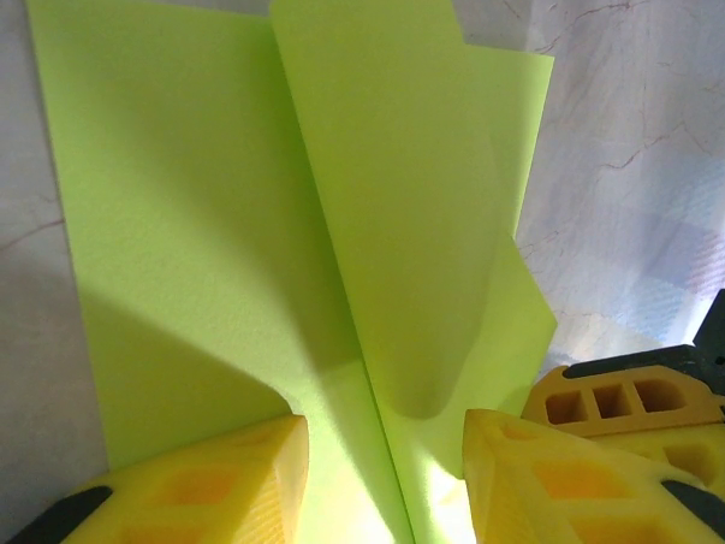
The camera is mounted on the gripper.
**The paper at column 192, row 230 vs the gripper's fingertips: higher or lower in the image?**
higher

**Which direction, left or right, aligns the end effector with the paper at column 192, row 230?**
left

